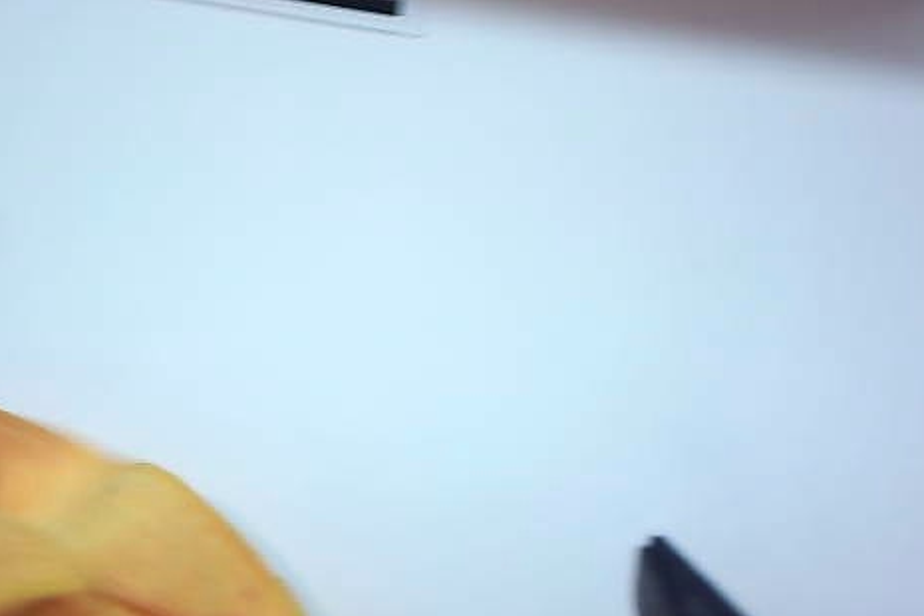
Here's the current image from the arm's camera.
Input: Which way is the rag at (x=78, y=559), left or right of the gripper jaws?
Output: I'd say left.
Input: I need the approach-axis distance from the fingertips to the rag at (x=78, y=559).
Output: Estimated 3.7 inches.
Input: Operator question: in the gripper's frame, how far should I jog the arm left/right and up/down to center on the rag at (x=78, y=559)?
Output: It's 2.9 inches to the left and 4.8 inches down in the gripper's frame.
